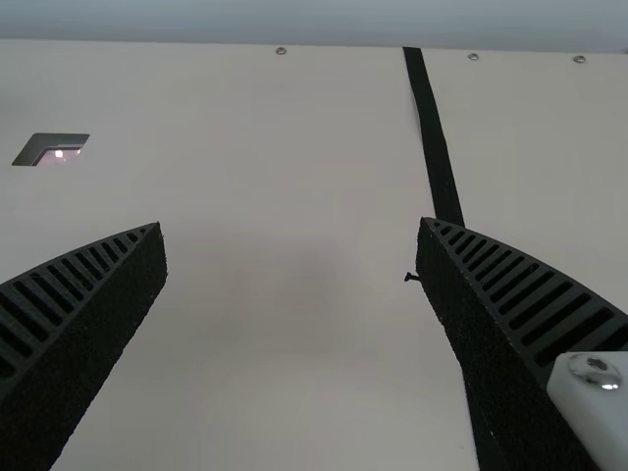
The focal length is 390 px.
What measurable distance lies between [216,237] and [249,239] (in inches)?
1.13

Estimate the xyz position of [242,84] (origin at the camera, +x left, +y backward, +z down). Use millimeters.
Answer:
(87, -463, -181)

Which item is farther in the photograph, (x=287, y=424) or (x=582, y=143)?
(x=582, y=143)

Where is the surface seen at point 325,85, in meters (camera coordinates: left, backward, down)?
(-0.013, -0.463, -0.180)

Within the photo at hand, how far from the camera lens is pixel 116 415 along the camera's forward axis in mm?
246

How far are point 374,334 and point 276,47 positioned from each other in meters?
0.413

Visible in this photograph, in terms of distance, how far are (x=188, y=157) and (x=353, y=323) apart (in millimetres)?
235

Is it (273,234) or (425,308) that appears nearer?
(425,308)

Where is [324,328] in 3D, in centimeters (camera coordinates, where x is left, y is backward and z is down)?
(-0.7, -28.2, 6.8)

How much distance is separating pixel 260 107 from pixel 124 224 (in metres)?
0.199

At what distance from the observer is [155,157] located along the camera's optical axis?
0.387 m

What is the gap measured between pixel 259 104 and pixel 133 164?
0.153 meters

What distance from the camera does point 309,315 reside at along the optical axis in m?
0.288

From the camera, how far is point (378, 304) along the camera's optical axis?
11.53 inches

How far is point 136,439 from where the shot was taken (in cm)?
23.8

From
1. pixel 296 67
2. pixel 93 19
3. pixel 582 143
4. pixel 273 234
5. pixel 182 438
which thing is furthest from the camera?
pixel 93 19

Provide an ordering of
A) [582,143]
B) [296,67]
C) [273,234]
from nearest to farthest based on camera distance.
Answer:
[273,234] < [582,143] < [296,67]

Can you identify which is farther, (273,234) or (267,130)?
(267,130)

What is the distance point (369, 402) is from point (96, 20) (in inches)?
24.23

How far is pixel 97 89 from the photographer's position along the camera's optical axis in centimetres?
45.8

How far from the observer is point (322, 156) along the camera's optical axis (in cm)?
39.0

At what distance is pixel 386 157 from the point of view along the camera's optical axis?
389 millimetres

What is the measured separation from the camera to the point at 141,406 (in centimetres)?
24.9
